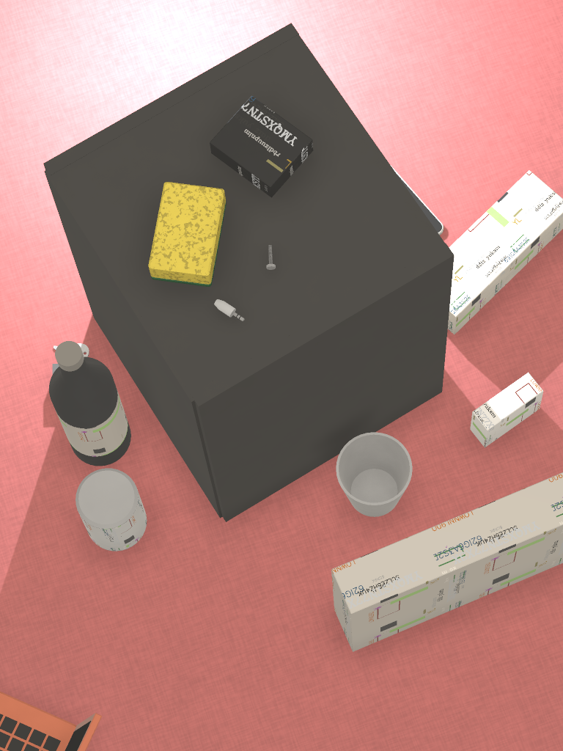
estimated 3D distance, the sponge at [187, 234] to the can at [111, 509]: 1.4 feet
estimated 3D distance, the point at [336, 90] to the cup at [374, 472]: 1.7 feet
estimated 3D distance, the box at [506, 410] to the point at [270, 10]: 2.1 feet
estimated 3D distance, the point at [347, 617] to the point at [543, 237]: 1.9 feet
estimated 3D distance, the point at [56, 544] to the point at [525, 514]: 1.9 feet
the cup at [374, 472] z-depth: 8.8 feet
